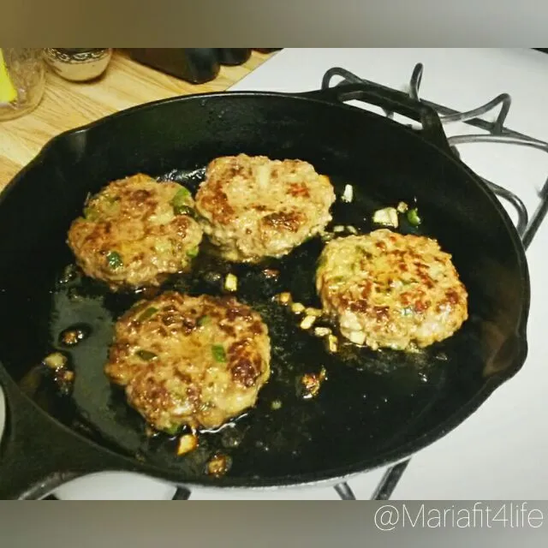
Prompt: How far off is the black skillet handle at <387, 106> from whoever took this picture (cm)? Use a full sentence.
Response: From the viewpoint of this photo, the black skillet handle at <387, 106> is 60.8cm away.

Prompt: How far off is the cooked meat patty at <189, 360> from whoever took this picture (cm)? Use a full sentence.
Response: From the viewpoint of this photo, the cooked meat patty at <189, 360> is 53.2cm away.

Prompt: How far off is the spot at <507, 248> from whoever took this picture (cm)? Use a full sentence.
Response: From the viewpoint of this photo, the spot at <507, 248> is 55.1cm away.

Prompt: How far off is the spot at <32, 111> from whoever took this picture (cm)? Use a full sentence.
Response: From the viewpoint of this photo, the spot at <32, 111> is 69.6cm away.

Prompt: How far off is the spot at <140, 442> from whoever took this picture (cm)? Use a full sentence.
Response: From the viewpoint of this photo, the spot at <140, 442> is 52.0cm away.

Prompt: How far off is the spot at <457, 396> from whoever took this picture (cm)? Use a full sentence.
Response: From the viewpoint of this photo, the spot at <457, 396> is 54.2cm away.

Prompt: how far between the spot at <507, 248> and the black skillet handle at <387, 106>
I need it in cm. Use a full sentence.
Response: Taking depth into account, the spot at <507, 248> and the black skillet handle at <387, 106> are 12.7cm apart.

